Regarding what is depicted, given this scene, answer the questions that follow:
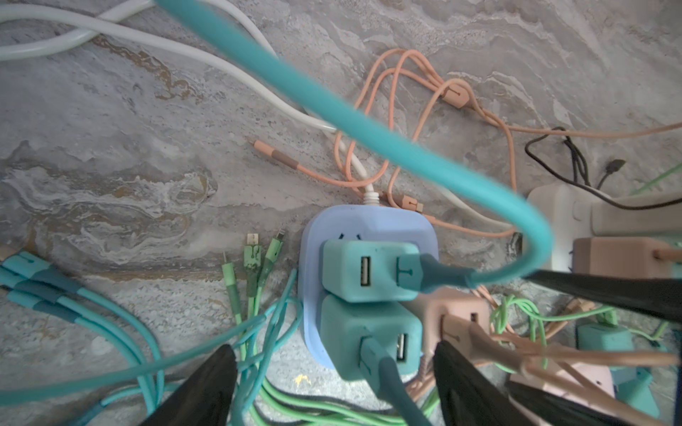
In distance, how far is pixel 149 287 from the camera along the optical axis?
0.147m

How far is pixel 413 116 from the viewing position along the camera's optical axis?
210mm

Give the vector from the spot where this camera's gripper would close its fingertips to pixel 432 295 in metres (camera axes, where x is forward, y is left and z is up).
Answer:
(0.028, -0.051, 0.013)

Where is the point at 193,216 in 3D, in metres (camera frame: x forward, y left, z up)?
(0.156, 0.092, 0.000)

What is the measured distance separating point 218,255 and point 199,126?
0.268ft

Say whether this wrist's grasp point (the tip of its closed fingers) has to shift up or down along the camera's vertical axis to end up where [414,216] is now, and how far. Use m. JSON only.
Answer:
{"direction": "up", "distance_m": 0.051}

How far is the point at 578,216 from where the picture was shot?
22.0 cm

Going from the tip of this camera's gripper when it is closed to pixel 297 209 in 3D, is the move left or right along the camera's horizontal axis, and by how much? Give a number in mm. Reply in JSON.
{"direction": "left", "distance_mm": 27}

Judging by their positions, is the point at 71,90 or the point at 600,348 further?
the point at 600,348

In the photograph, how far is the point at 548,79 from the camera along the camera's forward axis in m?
0.265

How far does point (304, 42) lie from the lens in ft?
0.607

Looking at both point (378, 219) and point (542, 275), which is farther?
point (378, 219)

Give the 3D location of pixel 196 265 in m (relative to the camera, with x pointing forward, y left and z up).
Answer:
(0.155, 0.090, -0.029)

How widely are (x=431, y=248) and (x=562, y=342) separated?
0.684 ft

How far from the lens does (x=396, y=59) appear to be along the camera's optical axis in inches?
8.23

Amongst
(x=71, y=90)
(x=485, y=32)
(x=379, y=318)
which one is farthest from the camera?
(x=485, y=32)

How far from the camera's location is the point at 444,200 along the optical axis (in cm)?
21.4

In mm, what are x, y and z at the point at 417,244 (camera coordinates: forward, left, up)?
(170, -58, -18)

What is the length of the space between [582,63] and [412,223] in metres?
0.318

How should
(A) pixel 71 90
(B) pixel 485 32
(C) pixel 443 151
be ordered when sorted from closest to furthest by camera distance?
(A) pixel 71 90 < (C) pixel 443 151 < (B) pixel 485 32

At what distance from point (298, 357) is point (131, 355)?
3.91 inches

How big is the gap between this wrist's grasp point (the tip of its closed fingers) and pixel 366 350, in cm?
1.3

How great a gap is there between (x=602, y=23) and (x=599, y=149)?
0.506ft

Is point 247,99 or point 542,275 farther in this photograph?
point 247,99

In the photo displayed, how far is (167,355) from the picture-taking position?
147mm

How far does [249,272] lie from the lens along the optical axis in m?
0.158

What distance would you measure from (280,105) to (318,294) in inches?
4.96
